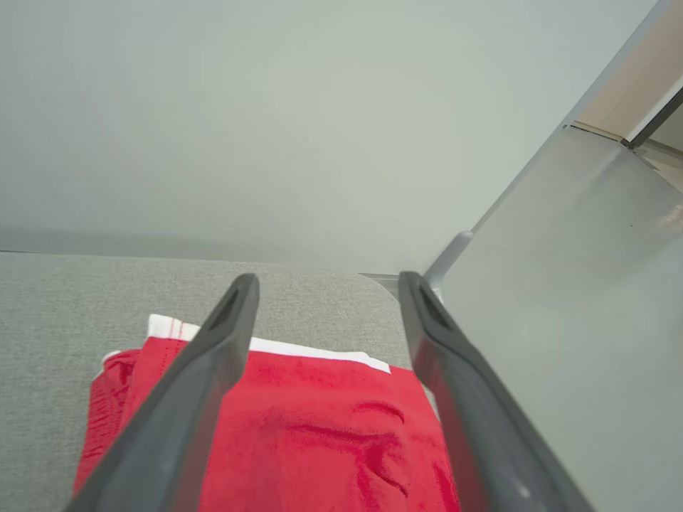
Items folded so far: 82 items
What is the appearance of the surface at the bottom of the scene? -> The surface is grey with a fine, speckled texture.
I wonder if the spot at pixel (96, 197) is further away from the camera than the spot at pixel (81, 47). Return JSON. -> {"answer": true}
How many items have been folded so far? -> A total of 82 items have been folded so far.
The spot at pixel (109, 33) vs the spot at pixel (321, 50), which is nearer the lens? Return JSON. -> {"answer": "spot at pixel (109, 33)"}
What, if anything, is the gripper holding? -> Nothing appears to be held.
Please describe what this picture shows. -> Two dark gripper fingers extend over a folded red fabric item with a white edge, which lies on a grey surface bordered by pale panels.
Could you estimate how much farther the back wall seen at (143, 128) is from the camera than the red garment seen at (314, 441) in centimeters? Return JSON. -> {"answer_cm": 22.9}
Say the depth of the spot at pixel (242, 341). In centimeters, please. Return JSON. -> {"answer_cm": 8.8}
